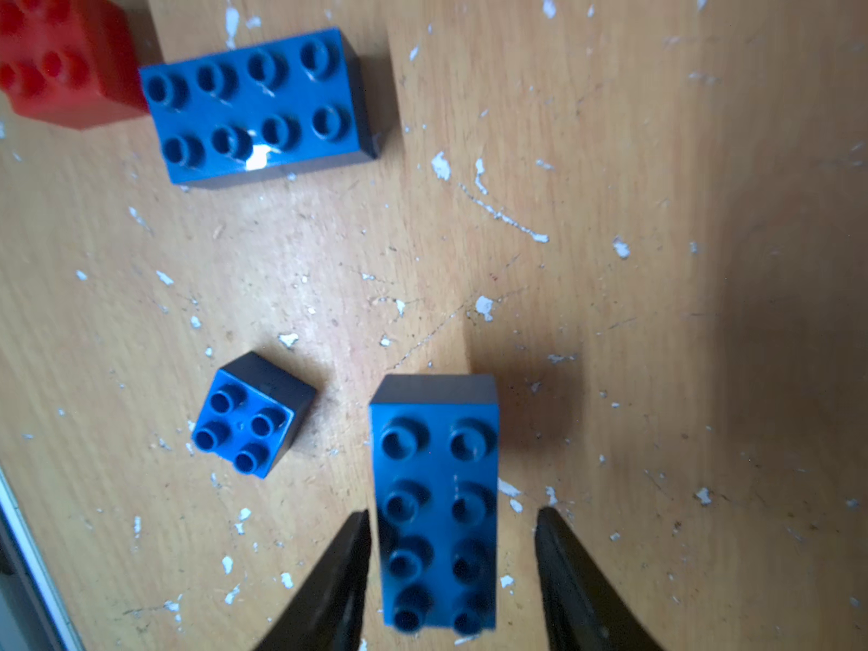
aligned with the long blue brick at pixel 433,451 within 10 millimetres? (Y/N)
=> N.
